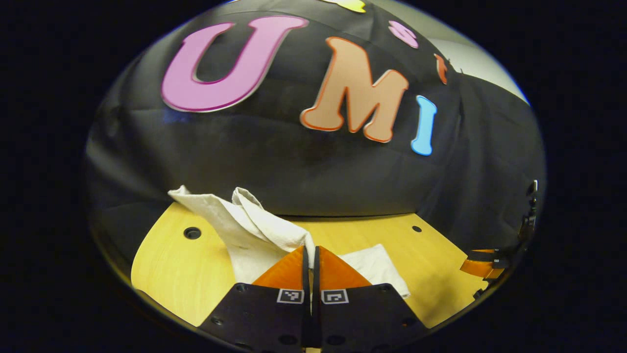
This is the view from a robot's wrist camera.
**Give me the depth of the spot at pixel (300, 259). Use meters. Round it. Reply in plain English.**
The camera sees the spot at pixel (300, 259) at a depth of 0.10 meters.

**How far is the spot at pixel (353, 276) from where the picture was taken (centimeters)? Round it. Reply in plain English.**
The camera is separated from the spot at pixel (353, 276) by 7 centimeters.

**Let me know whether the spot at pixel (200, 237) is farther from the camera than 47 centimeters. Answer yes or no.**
No

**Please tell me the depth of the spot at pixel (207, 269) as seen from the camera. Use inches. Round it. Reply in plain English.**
Relative to the camera, the spot at pixel (207, 269) sits at a depth of 8 inches.

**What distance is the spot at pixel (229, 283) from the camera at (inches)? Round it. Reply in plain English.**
The spot at pixel (229, 283) sits 8 inches from the camera.

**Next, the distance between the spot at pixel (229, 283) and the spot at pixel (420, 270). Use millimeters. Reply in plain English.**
A string stretched from the spot at pixel (229, 283) to the spot at pixel (420, 270) would measure 474 millimeters.

